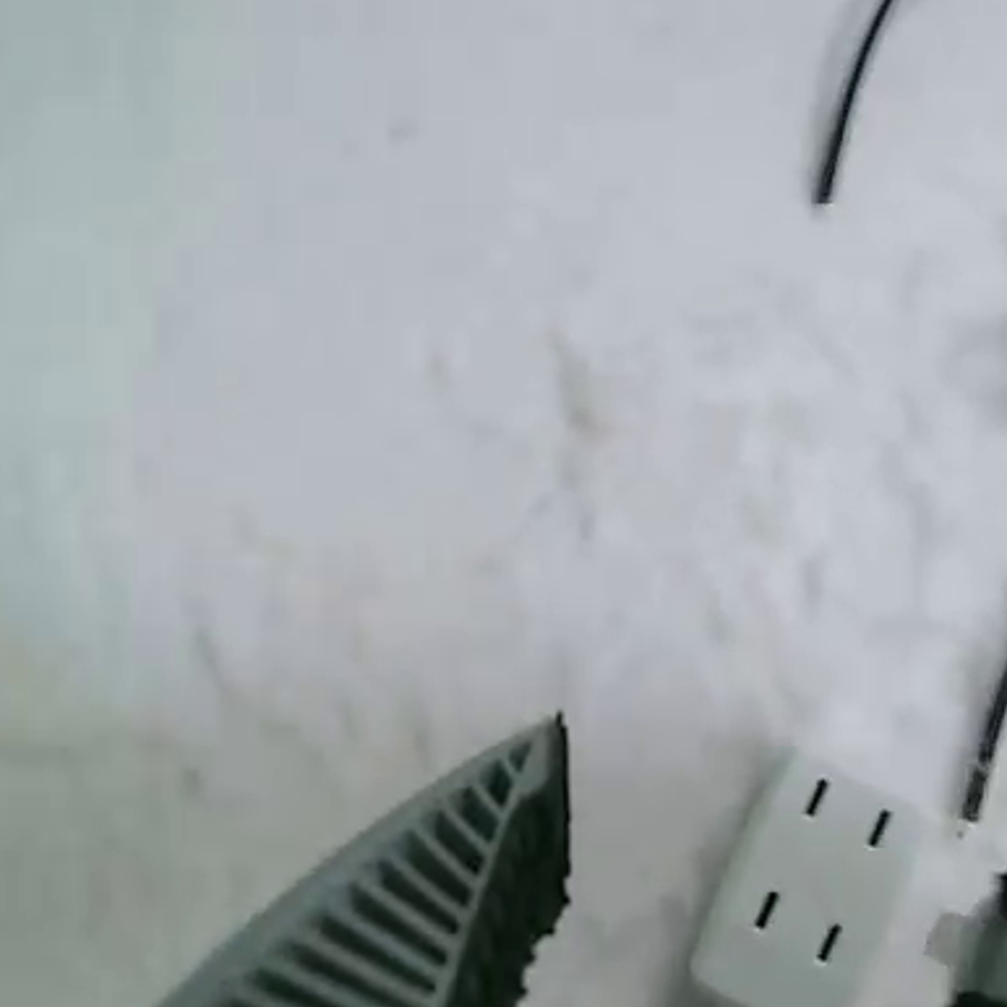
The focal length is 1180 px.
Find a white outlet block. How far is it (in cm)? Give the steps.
Location: (817, 898)
Opposite edges: (720, 884), (874, 950)
Apparent size = sqrt((874 - 720)^2 + (950 - 884)^2) = 168 px
True size: about 2.8 cm
Depth = focal length * true size / apparent size = 1180 * 2.8 / 168 = 19.7 cm
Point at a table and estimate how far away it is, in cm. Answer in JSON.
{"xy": [194, 303], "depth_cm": 24.5}
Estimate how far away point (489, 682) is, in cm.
22.6
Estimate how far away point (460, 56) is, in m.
0.244
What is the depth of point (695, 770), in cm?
21.8
